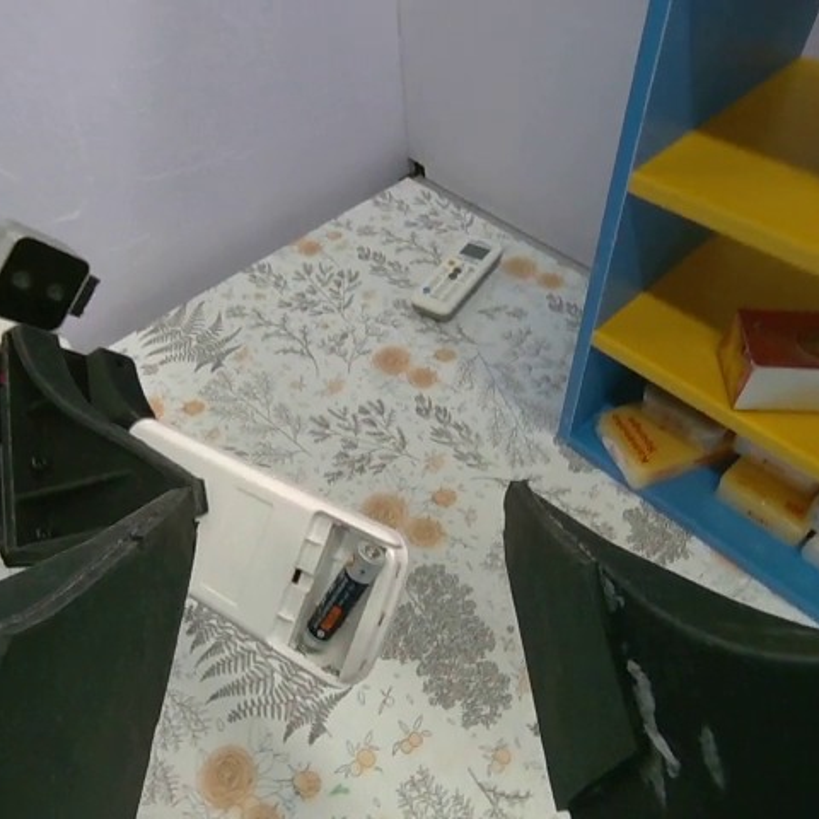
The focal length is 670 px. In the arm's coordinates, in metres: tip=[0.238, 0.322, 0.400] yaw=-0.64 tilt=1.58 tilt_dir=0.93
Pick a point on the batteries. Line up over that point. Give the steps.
Batteries: at (335, 594)
Spot straight below the gripper: (380, 648)
Gap right in the image ~ -0.014 m
Gap up in the image ~ 0.015 m
Image right, in the arm's axes = (cos(yaw), sin(yaw)) = (cos(-0.64), sin(-0.64)) = (0.802, -0.597)
Image up, in the arm's axes = (-sin(yaw), cos(yaw)) = (0.597, 0.802)
Move = gap right * image right + gap up * image up = -0.014 * (0.802, -0.597) + 0.015 * (0.597, 0.802) = (-0.002, 0.020) m
New position = tip + move = (0.238, 0.322) + (-0.002, 0.020) = (0.236, 0.342) m
Distance to move = sqrt((-0.002)**2 + 0.020**2) = 0.02010 m
Lined up before the move (within 0.02 m)? 0.02010 >= 0.02, so no
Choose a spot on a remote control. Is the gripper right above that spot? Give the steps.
Remote control: at (256, 543)
Spot straight below the gripper: (380, 648)
Gap right in the image ~ -0.042 m
Gap up in the image ~ 0.036 m
Image right, in the arm's axes = (cos(yaw), sin(yaw)) = (cos(-0.64), sin(-0.64)) = (0.802, -0.597)
Image up, in the arm's axes = (-sin(yaw), cos(yaw)) = (0.597, 0.802)
Move = gap right * image right + gap up * image up = -0.042 * (0.802, -0.597) + 0.036 * (0.597, 0.802) = (-0.012, 0.054) m
New position = tip + move = (0.238, 0.322) + (-0.012, 0.054) = (0.226, 0.376) m
Distance to move = sqrt((-0.012)**2 + 0.054**2) = 0.055 m
Lined up (within 0.02 m)? 0.055 >= 0.02, so no
